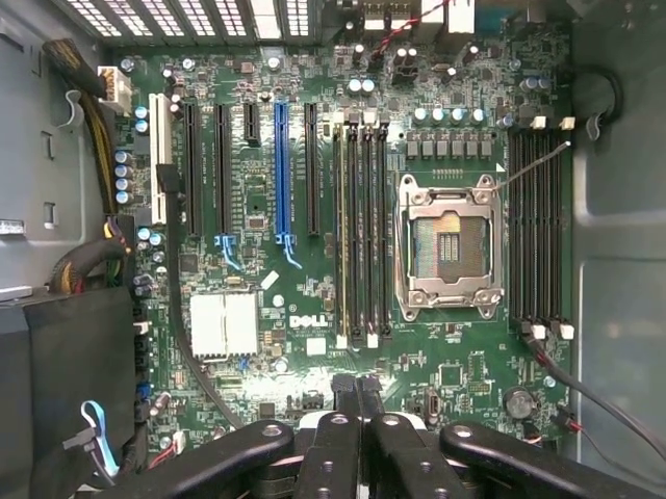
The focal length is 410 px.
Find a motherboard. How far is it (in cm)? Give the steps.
Position in the image: (359, 241)
Edges: (138, 243), (569, 231)
Apparent span = √((569 − 138)² + (243 − 231)²) = 431 px
Real span ≈ 30.5 cm
Depth = focal length × real span / apparent span = 410 × 30.5 / 431 = 29.0 cm
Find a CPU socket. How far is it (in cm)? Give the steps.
Position in the image: (447, 233)
Edges: (447, 188), (449, 307)
Apparent span = √((449 − 447)² + (307 − 188)²) = 119 px
Real span ≈ 8.5 cm
Depth = focal length × real span / apparent span = 410 × 8.5 / 119 = 29.3 cm
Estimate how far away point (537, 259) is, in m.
0.296
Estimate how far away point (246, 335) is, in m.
0.282
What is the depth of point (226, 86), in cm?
28.5
